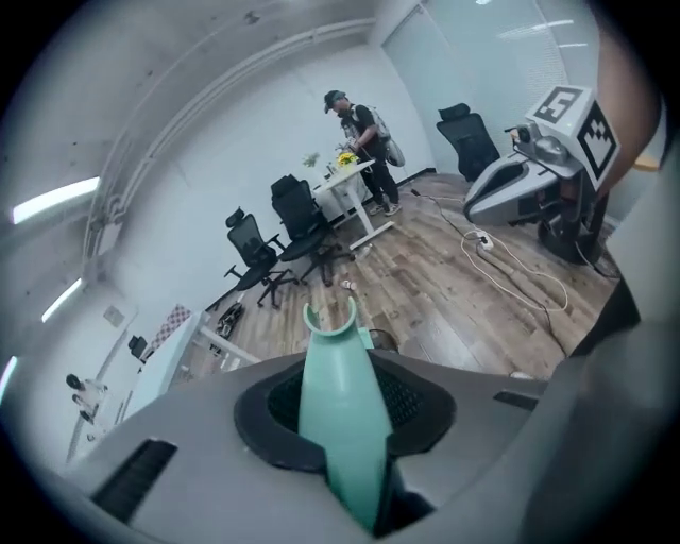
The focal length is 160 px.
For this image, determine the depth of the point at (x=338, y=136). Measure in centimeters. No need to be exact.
Around 211 cm.
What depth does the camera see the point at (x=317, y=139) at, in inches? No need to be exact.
About 82 in from the camera.
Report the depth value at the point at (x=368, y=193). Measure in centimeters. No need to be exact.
It's about 272 cm away.
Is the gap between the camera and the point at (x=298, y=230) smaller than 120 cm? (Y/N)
N
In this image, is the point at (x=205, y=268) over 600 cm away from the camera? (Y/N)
N
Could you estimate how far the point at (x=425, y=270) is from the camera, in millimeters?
1148 mm from the camera.
